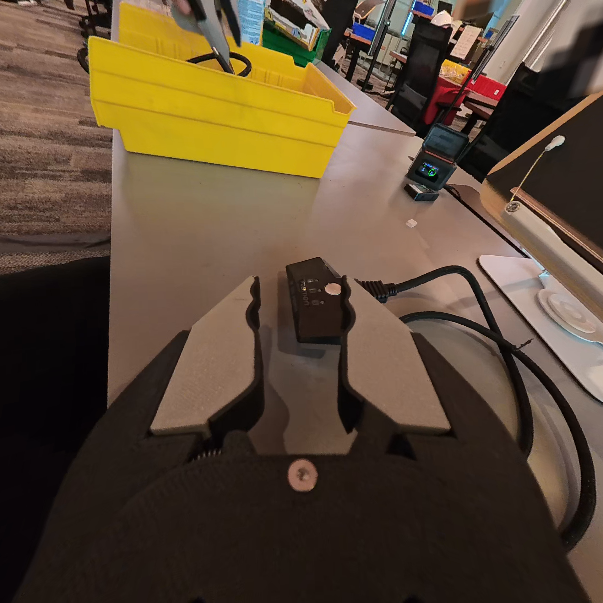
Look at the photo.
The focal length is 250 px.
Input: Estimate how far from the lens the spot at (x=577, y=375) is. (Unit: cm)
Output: 27.1 centimeters.
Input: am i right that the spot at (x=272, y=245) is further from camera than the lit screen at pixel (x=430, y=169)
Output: No.
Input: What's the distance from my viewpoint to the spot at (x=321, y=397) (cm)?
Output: 18.6 centimeters.
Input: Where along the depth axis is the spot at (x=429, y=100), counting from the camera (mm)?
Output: 2012 millimeters.
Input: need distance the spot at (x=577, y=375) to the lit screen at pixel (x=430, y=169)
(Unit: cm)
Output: 40.1 centimeters.
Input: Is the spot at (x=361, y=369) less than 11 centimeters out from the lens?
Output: Yes.
